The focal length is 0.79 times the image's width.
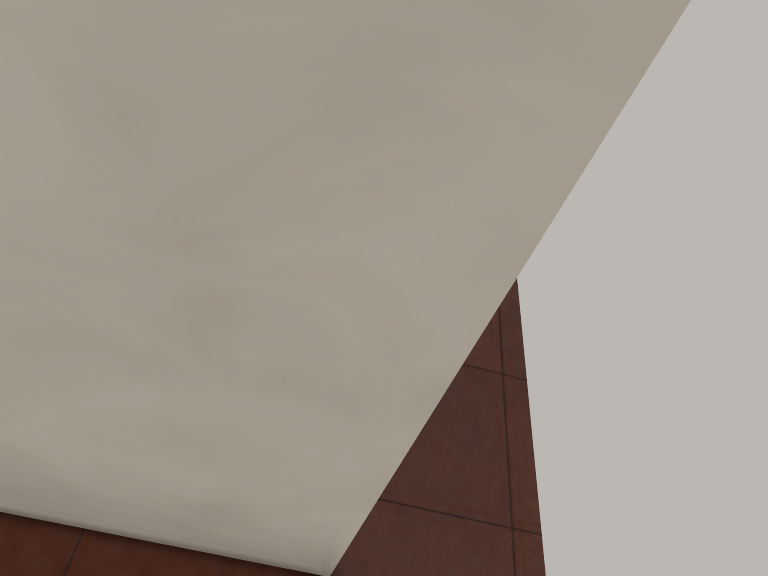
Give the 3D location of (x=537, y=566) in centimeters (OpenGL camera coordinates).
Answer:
(46.3, -84.0, -184.9)

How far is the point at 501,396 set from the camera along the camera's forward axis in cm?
226.1

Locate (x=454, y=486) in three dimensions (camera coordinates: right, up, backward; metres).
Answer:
(0.225, -0.633, -1.954)

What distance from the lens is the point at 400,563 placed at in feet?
5.707

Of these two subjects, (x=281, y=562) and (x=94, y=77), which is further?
(x=281, y=562)

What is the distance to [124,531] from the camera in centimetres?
156.5

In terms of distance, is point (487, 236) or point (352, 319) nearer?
point (487, 236)

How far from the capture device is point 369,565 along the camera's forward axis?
171.2 centimetres

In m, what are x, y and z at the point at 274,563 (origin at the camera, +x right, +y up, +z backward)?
(-0.291, -0.732, -1.628)

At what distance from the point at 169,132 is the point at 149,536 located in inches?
48.65

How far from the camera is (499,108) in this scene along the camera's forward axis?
2.170ft

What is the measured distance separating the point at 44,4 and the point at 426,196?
454 mm

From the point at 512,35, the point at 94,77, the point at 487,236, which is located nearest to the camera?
the point at 512,35

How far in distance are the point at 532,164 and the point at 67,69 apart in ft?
1.738

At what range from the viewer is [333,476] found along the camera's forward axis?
1.266 meters

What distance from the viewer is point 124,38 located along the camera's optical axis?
0.643 m

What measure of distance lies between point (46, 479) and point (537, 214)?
4.151ft

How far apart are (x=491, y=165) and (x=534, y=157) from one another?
0.161 ft

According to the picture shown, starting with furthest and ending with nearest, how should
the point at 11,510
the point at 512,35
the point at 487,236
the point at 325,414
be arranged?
1. the point at 11,510
2. the point at 325,414
3. the point at 487,236
4. the point at 512,35

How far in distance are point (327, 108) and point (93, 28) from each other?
254 mm

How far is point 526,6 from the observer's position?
586mm

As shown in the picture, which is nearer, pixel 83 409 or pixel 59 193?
pixel 59 193

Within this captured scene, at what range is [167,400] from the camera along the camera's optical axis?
1121 millimetres
